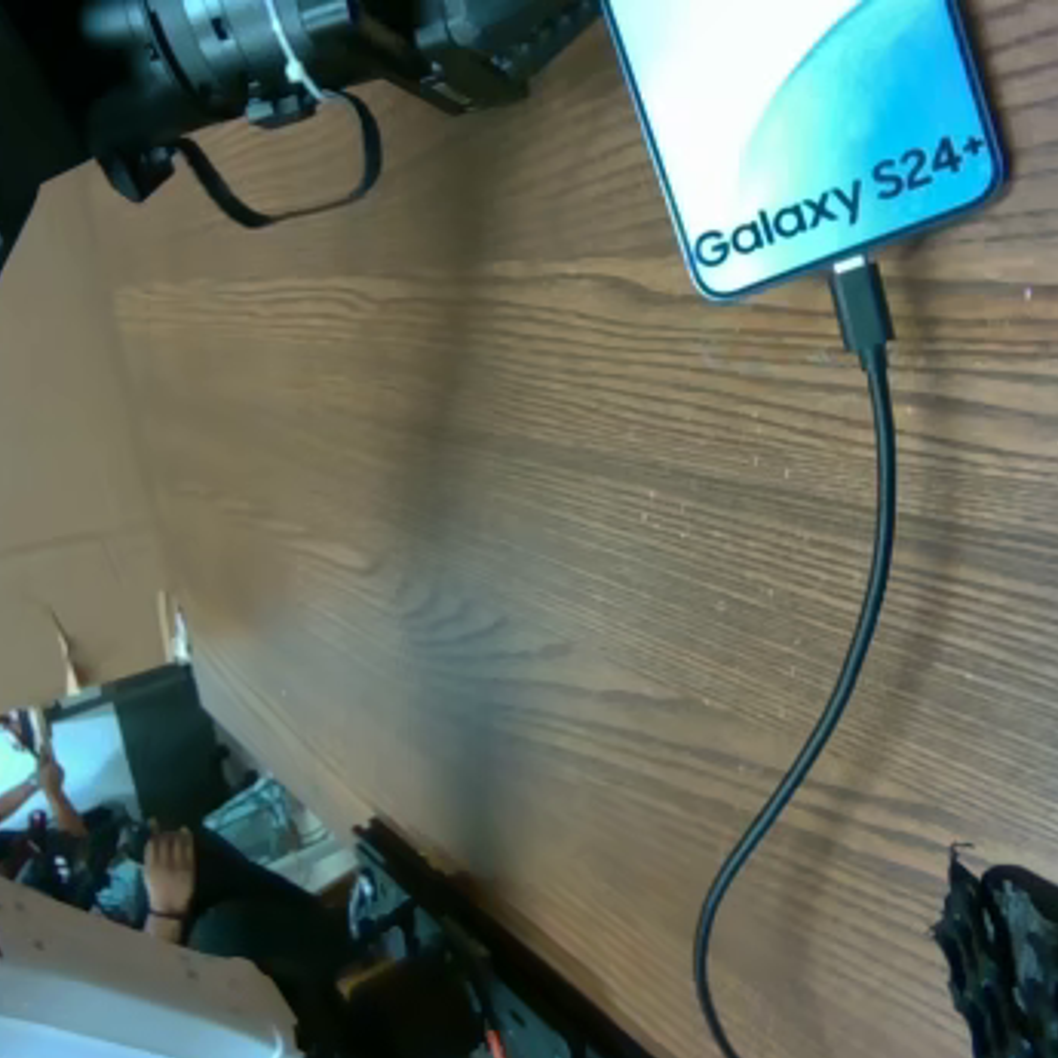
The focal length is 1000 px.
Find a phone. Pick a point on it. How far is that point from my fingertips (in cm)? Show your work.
Where the fingertips would meet: pixel (482, 913), depth ≈ 9.5 cm
Phone: pixel (811, 96), depth ≈ 24.1 cm
Ahead = object depth - fingertip depth = 24.1 - 9.5 = 14.6 cm
Right of the fingertips ≈ 8.0 cm
Down from the fingertips ≈ -14.5 cm
Straight-line distance = √(ahead² + right² + down²) = √(14.6² + 8.0² + (-14.5)²) = 22.1 cm
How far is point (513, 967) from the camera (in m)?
0.54
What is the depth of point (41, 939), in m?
0.38
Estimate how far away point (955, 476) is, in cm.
26.6
